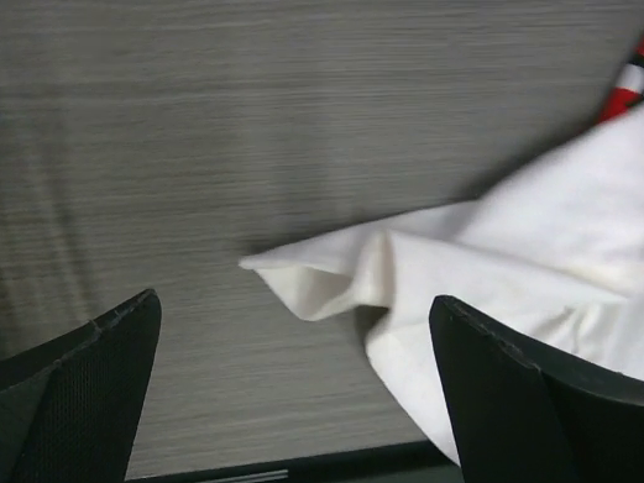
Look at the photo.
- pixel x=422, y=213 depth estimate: 29 centimeters
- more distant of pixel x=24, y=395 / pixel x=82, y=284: Pixel x=82, y=284
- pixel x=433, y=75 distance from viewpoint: 29 centimeters
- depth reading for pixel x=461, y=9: 28 centimeters
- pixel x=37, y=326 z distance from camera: 26 centimeters
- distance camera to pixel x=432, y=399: 31 centimeters
